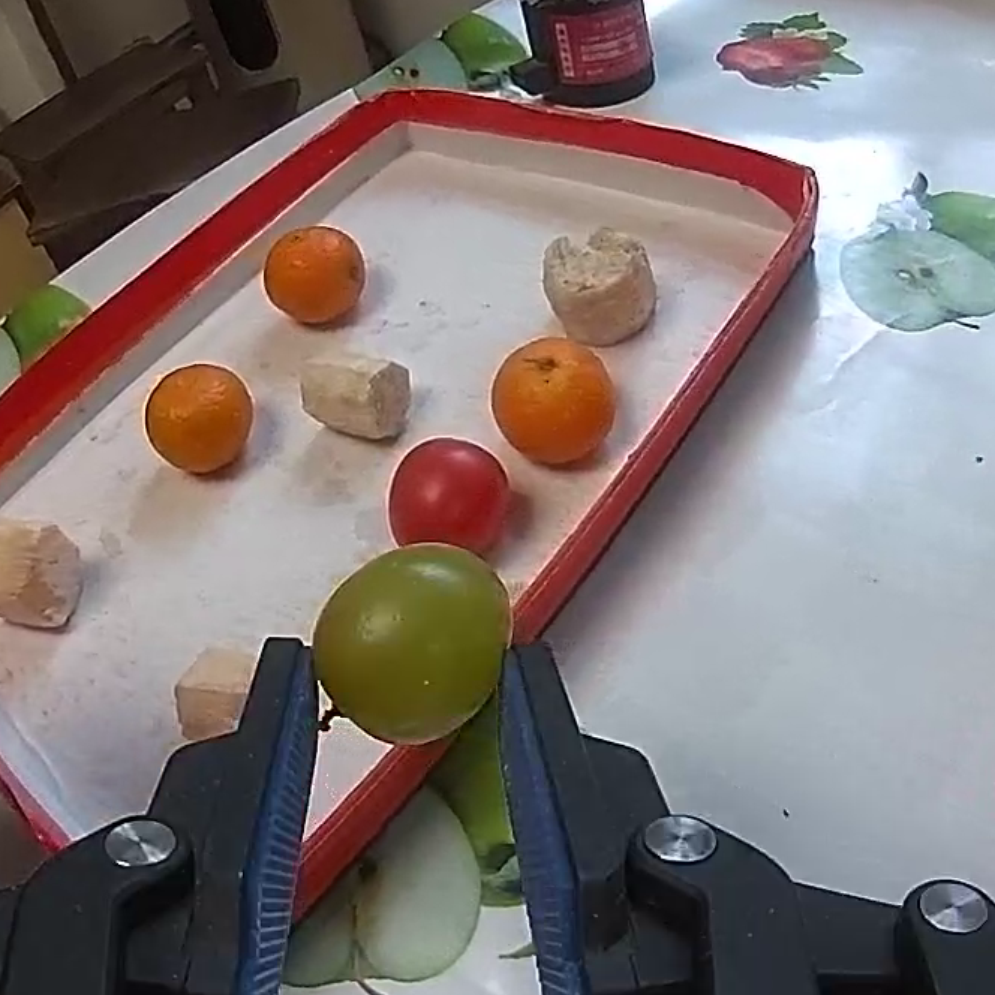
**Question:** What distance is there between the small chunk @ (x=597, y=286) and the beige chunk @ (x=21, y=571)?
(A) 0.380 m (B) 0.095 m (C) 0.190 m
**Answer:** C

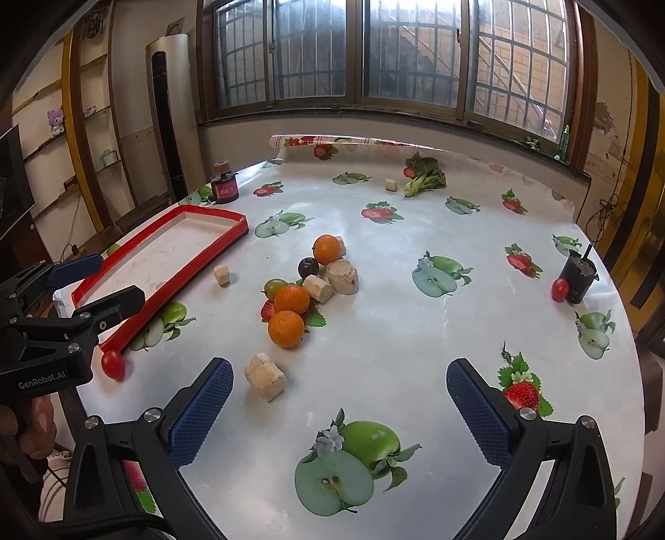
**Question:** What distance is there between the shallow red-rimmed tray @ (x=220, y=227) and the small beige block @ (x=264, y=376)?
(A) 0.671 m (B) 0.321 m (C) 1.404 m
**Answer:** B

